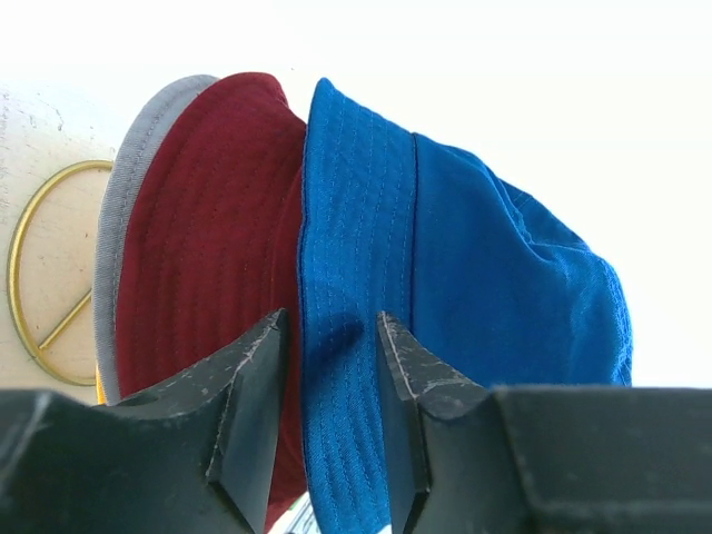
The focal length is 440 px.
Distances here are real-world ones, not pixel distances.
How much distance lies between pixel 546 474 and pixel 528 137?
970 mm

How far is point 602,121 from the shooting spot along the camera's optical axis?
0.80 m

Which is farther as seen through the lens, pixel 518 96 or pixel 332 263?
pixel 518 96

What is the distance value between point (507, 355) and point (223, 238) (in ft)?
0.37

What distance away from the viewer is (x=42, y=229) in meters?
0.24

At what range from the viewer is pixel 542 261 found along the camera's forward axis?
0.16 metres

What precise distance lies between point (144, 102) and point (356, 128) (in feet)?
0.75

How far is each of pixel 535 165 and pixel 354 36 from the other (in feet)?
1.72

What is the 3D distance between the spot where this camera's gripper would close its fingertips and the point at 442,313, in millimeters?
41

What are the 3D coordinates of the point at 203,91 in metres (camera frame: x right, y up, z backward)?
(-0.059, 0.073, -0.176)

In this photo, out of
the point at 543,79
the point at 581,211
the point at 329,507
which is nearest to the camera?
the point at 329,507

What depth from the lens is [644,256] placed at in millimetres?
874

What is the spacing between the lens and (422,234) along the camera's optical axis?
0.16 meters

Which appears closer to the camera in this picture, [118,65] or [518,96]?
[118,65]

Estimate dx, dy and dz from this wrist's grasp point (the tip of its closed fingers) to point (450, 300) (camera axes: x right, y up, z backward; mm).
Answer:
(43, 6, -11)

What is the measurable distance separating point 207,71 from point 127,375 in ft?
1.11

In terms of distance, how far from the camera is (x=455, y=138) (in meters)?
0.92

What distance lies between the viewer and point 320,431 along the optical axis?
0.400 ft

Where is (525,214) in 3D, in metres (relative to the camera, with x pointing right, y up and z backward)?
(0.077, 0.025, -0.189)

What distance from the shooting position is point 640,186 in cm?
88.0

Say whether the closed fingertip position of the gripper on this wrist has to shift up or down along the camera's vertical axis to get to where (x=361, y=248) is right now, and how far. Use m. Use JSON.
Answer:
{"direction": "up", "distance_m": 0.024}

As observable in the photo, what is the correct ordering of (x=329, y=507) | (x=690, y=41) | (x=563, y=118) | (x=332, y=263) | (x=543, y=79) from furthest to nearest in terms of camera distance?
1. (x=563, y=118)
2. (x=543, y=79)
3. (x=690, y=41)
4. (x=332, y=263)
5. (x=329, y=507)

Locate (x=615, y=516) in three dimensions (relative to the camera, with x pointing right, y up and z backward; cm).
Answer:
(1.8, -1.6, -2.8)

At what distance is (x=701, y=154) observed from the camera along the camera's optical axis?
85.8cm

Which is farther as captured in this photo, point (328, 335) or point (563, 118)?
point (563, 118)

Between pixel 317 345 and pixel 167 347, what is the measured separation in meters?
0.06

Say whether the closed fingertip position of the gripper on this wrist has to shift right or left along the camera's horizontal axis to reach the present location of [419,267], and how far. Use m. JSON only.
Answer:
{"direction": "right", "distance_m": 0.032}
